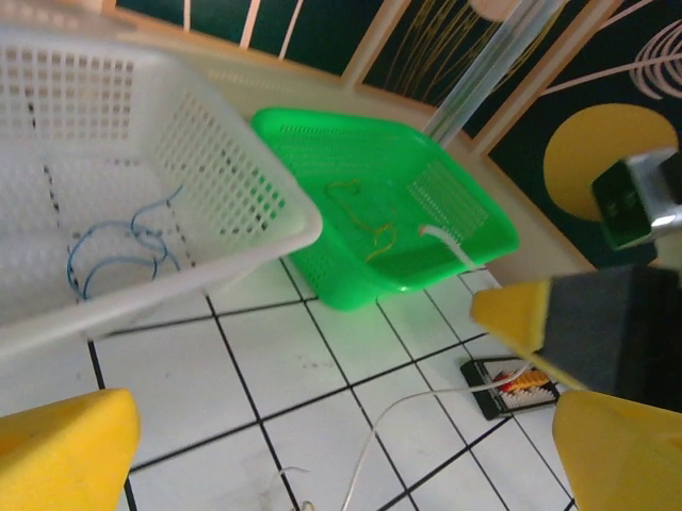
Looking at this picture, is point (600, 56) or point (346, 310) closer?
point (346, 310)

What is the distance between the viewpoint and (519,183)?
28.92 inches

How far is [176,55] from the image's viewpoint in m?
0.42

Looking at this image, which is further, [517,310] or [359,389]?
[359,389]

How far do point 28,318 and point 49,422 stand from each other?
27.1 cm

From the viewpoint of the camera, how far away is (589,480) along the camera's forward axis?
0.271 ft

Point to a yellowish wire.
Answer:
(375, 231)

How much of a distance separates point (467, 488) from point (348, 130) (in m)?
0.44

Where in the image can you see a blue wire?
(116, 246)

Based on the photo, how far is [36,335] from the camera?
189mm

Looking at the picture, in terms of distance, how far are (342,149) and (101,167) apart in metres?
0.30

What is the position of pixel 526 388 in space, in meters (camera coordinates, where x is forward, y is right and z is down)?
(0.512, 0.230, 0.159)

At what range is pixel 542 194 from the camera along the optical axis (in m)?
0.71

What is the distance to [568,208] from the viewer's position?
2.231ft

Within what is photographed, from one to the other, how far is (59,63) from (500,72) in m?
0.66

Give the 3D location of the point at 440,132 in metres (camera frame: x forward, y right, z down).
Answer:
(0.812, 0.196, -0.242)

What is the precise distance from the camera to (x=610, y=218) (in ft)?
0.75

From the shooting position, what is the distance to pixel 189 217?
42.4 cm

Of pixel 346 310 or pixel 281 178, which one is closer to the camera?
pixel 281 178
